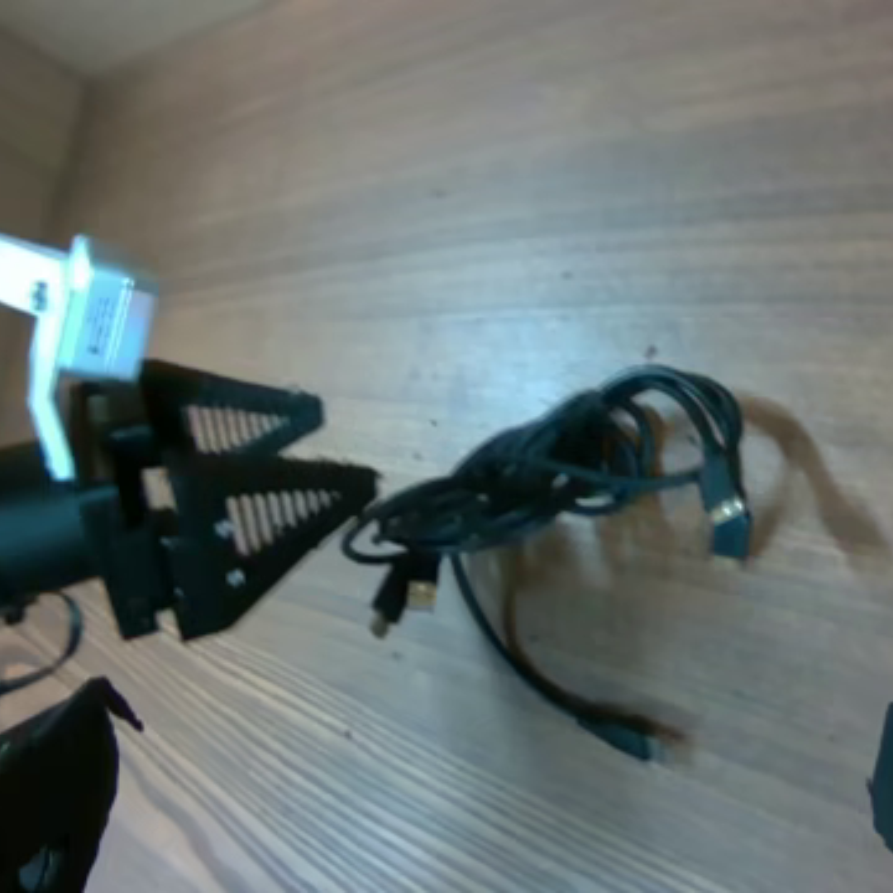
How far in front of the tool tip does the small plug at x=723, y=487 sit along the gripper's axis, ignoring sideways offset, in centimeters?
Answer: I'd say 21.1 cm.
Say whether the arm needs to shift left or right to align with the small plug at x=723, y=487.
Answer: Confirmed: right.
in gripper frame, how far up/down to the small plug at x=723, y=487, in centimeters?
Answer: Move 7.6 cm down.
